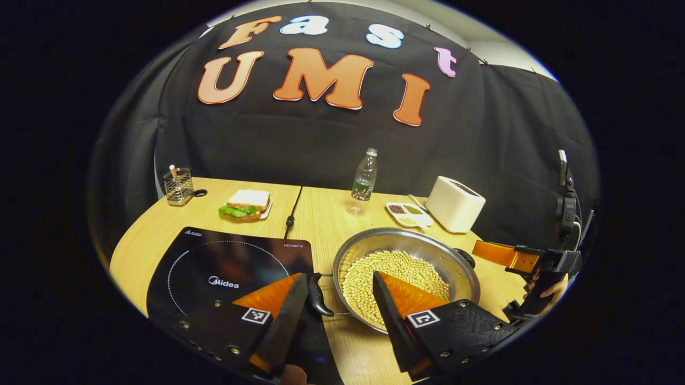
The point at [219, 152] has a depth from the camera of 0.62 m.
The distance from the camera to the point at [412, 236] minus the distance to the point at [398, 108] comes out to -0.29 m.
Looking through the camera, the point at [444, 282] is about 0.27 m away.
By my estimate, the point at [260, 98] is 0.54 m from the camera.
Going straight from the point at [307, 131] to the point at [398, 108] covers 0.42 m.
